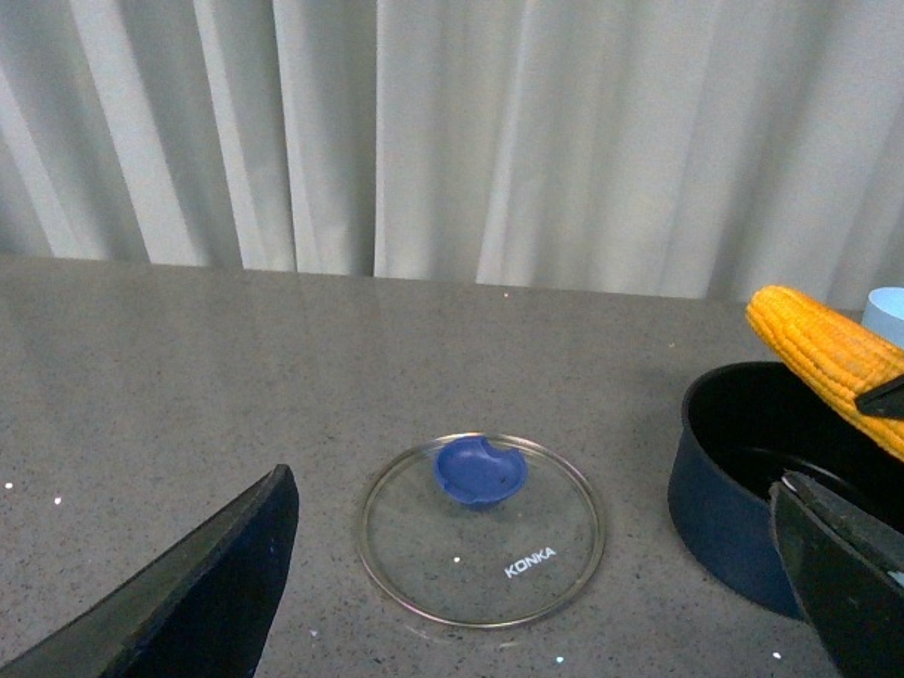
Pointing the TCP at the lid at pixel (483, 527) means moving it in the image down.
Depth-wise, along the approach, the lid at pixel (483, 527) lies in front of the fingers by 22.0 cm.
The lateral shift required before the jaws line up with the lid at pixel (483, 527) is 0.2 cm left.
